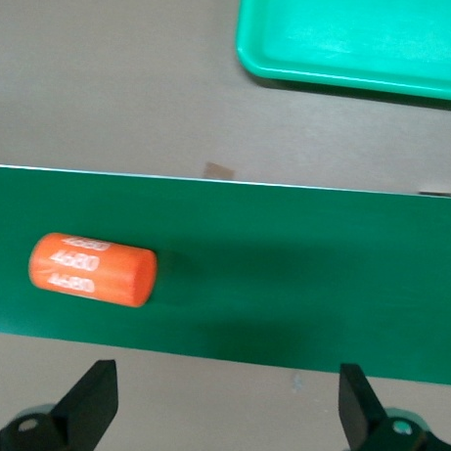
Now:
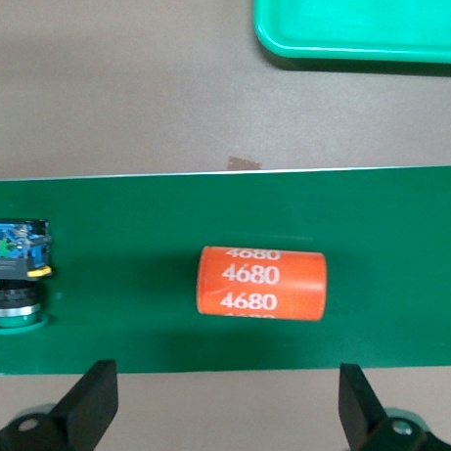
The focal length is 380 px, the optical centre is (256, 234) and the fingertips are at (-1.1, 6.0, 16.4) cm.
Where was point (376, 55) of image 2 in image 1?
[350, 82]
